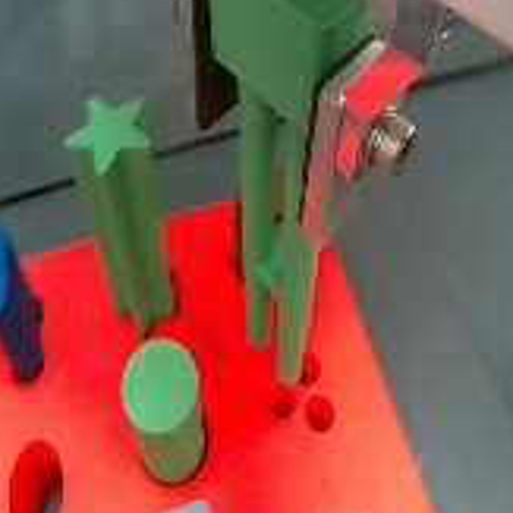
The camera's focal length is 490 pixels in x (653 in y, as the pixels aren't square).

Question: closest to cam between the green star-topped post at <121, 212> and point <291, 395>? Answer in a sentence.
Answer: That would be the green star-topped post at <121, 212>.

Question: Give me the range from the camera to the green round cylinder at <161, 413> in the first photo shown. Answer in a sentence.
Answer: It's about 0.202 metres away.

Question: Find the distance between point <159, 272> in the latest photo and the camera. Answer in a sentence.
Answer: I'd estimate 0.252 metres.

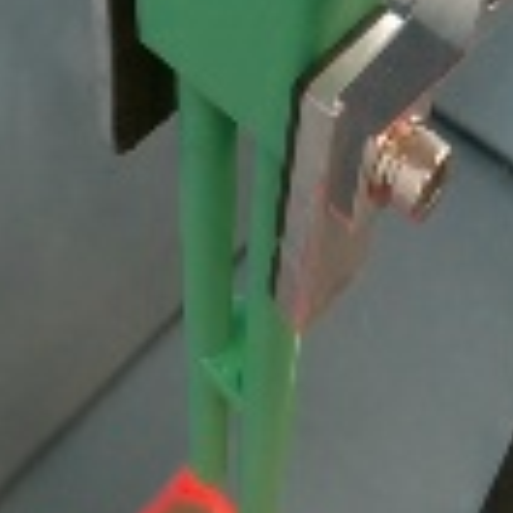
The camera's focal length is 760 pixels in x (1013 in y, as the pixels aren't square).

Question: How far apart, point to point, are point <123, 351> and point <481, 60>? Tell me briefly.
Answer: Close to 0.344 metres.

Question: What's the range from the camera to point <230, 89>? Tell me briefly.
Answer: About 0.137 metres.

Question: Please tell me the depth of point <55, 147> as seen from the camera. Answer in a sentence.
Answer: Its depth is about 0.463 metres.

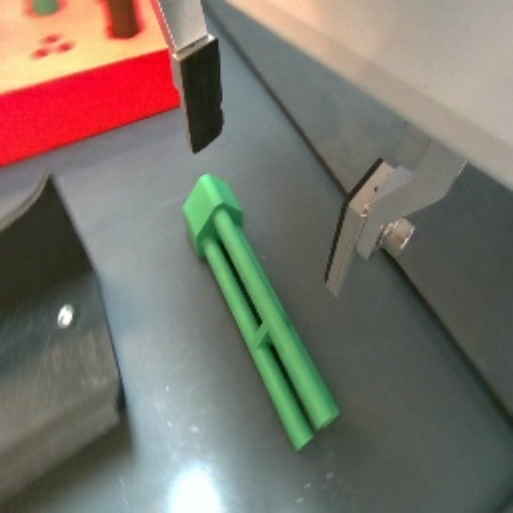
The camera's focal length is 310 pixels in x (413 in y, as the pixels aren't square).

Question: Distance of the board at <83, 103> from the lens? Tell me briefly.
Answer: Around 0.286 metres.

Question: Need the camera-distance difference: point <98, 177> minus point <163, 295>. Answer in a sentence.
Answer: The gap is 0.054 metres.

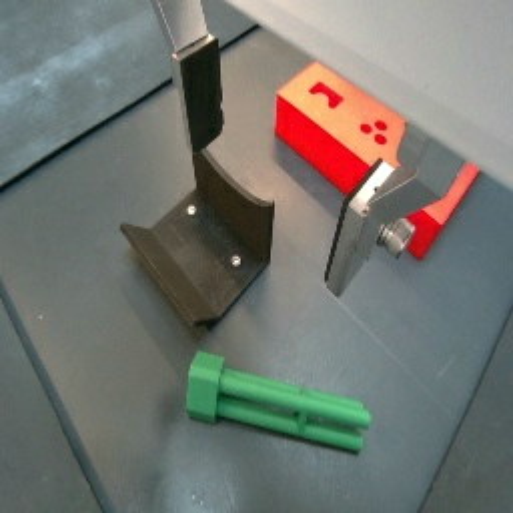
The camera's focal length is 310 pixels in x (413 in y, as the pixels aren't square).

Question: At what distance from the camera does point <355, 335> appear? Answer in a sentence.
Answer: That's 0.312 metres.

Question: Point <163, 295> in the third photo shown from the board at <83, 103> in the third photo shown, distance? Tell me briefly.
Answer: Best guess: 0.167 metres.

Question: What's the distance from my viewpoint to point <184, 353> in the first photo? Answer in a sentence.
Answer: It's roughly 0.215 metres from the lens.

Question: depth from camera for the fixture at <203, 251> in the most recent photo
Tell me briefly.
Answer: Around 0.345 metres.

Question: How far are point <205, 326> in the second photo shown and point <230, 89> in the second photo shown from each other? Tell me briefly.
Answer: approx 0.064 metres

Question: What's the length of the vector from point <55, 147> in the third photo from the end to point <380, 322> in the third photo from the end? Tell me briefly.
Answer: Approximately 0.235 metres.

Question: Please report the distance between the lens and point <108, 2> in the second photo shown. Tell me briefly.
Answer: Maybe 0.137 metres.

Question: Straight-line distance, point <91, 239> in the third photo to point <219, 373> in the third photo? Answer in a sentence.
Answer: That's roughly 0.135 metres.

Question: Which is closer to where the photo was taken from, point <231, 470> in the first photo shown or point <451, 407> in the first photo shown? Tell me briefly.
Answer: Point <231, 470> in the first photo shown.

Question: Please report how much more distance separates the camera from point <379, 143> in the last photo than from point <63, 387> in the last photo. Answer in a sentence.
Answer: Point <379, 143> in the last photo sits 0.091 metres further back.

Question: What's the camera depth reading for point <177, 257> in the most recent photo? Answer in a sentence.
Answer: Its depth is about 0.342 metres.

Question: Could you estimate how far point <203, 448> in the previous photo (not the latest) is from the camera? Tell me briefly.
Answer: Somewhere near 0.182 metres.

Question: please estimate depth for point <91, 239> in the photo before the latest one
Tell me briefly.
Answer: About 0.249 metres from the camera.

